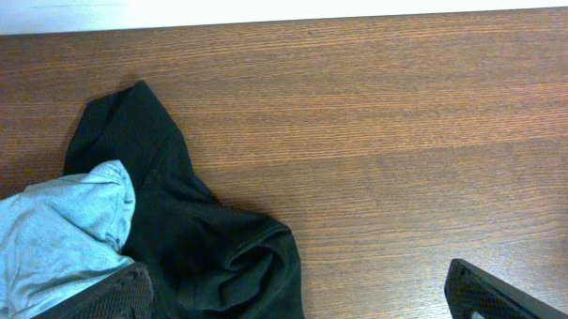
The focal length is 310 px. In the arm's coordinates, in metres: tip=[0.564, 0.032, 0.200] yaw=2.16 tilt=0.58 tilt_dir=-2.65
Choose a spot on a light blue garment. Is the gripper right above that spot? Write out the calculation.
Light blue garment: at (66, 220)
Going straight down, the gripper lands at: (287, 231)
Gap right in the image ≈ -0.177 m
Gap up in the image ≈ 0.008 m
Image right, in the arm's axes = (cos(yaw), sin(yaw)) = (cos(2.16), sin(2.16)) = (-0.556, 0.831)
Image up, in the arm's axes = (-sin(yaw), cos(yaw)) = (-0.831, -0.556)
Move = gap right × image right + gap up × image up = -0.177 × (-0.556, 0.831) + 0.008 × (-0.831, -0.556) = (0.092, -0.152) m
Goal = tip + move = (0.564, 0.032) + (0.092, -0.152) = (0.656, -0.120) m
Distance to move = √(0.092² + (-0.152)²) = 0.178 m
Lined up (within 0.02 m)? 0.178 ≥ 0.02, so no
